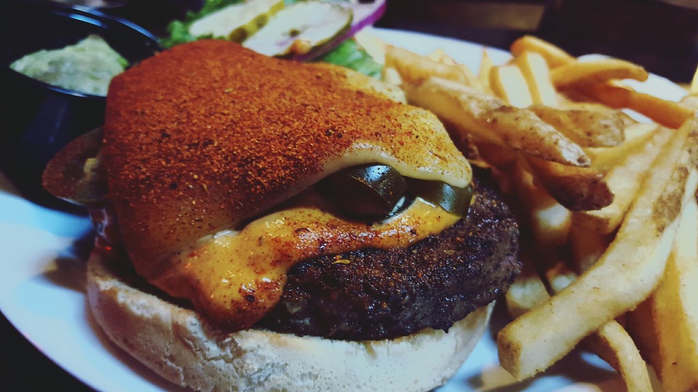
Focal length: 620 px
How far into the scene is the french fry seen at [495, 120], counting from the camera (centimetres)?

About 19 cm.

Distance of the beef patty seen at [405, 279] relative to the french fry seen at [495, 120] (centimetres)?

Around 6 cm, point to point.

check: width of the french fry seen at [495, 120] < 3 cm? Reply YES or NO.

YES.

